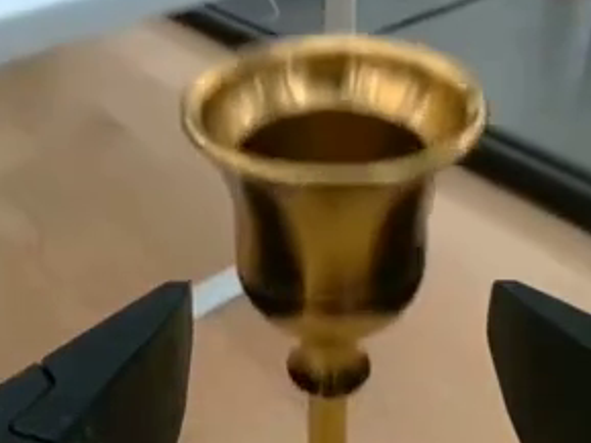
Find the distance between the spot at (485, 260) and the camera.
11.7 in
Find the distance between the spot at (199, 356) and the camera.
9.9 in
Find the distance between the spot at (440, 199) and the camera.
13.1 in
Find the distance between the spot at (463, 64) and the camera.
92.8 in
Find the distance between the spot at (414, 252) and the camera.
3.0 in
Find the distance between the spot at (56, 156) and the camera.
14.5 in
